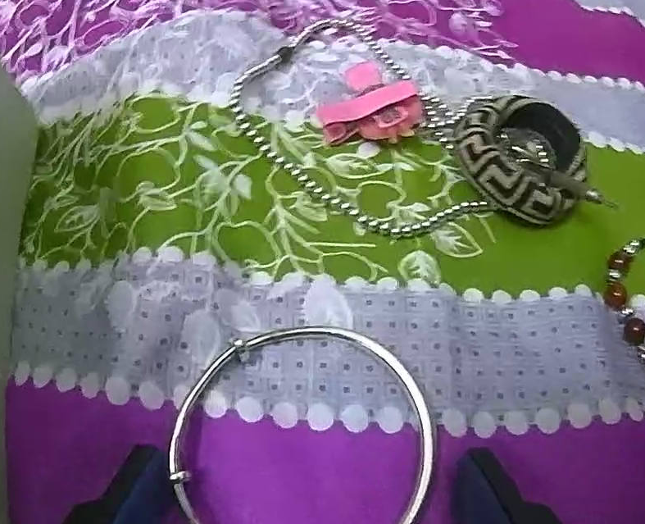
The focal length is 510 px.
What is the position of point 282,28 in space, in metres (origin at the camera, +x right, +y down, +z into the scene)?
(-0.016, -0.099, 0.196)

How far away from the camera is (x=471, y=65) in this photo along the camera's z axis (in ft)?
0.636

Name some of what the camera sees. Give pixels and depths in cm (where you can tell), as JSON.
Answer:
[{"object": "chain", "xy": [324, 180]}, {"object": "pink clip", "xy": [373, 108], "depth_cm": 16.1}, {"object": "bead bracelet", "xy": [634, 329]}, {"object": "striped cloth", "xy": [488, 33], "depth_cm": 20.6}, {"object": "woven band", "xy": [520, 156]}, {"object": "bangle", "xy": [303, 457]}]

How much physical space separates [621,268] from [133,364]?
0.491 feet

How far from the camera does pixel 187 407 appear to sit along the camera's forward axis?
4.53 inches

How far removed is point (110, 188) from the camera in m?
0.147

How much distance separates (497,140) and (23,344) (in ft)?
0.530

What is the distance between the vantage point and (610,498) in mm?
108

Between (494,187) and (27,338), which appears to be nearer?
(27,338)

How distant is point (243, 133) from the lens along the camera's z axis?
0.163 metres

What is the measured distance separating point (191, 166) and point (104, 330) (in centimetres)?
5.5

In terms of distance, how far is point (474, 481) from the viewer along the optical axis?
0.327 ft

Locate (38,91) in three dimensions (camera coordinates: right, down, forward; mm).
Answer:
(-111, -71, 171)

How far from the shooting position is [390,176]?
162 mm

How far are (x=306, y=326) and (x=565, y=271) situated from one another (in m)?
0.083

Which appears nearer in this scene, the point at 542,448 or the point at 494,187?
the point at 542,448

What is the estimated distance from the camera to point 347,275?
14.3 cm

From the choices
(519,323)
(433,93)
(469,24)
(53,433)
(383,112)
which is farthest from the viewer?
(469,24)
